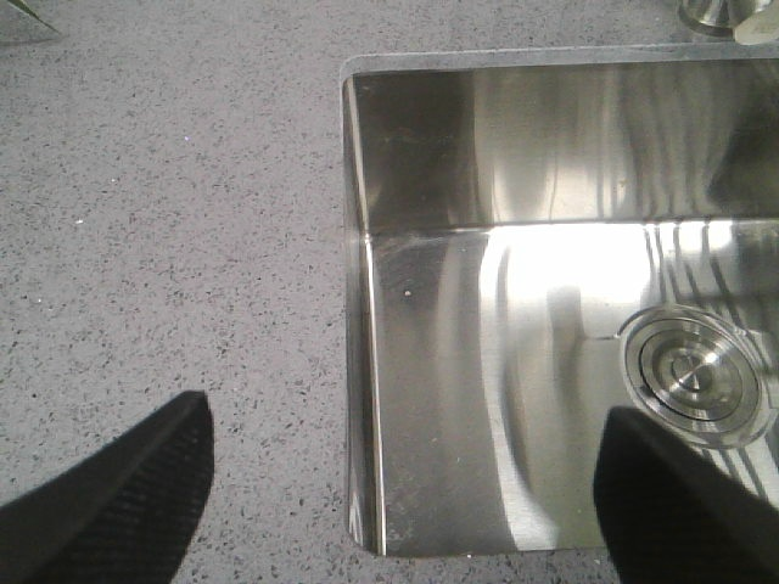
From the image, the width of the round metal drain is estimated at 11.3cm.
